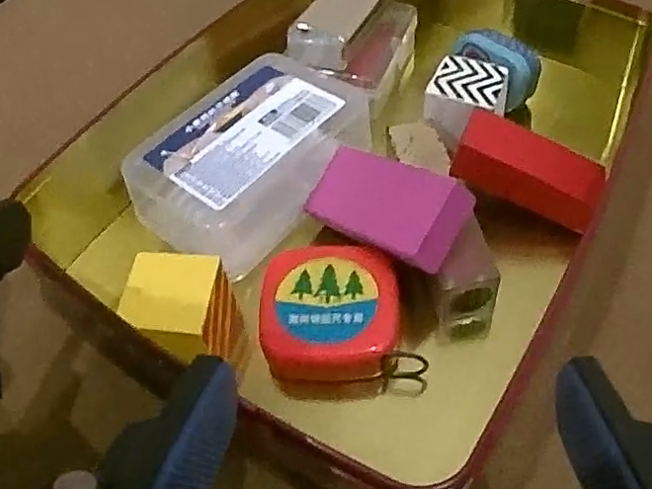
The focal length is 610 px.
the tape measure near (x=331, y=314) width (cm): 5.3
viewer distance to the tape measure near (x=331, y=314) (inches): 8.4
